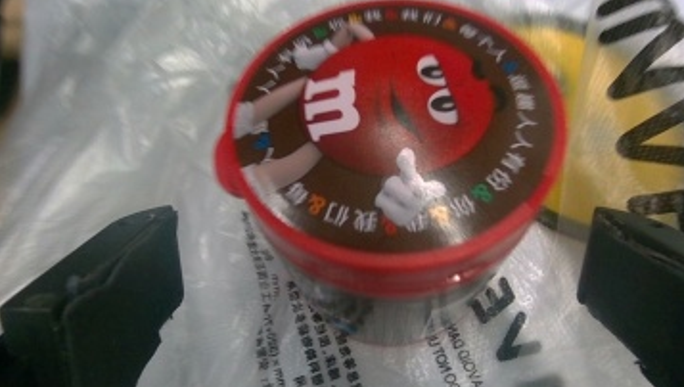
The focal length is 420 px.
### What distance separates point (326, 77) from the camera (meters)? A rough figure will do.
approximately 0.08 m

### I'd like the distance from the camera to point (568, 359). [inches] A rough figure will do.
approximately 5 in

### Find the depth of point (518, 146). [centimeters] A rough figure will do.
approximately 7 cm

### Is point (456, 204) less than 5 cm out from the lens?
no

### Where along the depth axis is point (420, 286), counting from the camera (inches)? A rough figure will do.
approximately 3 in

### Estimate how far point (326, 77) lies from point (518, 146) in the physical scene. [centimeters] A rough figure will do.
approximately 4 cm

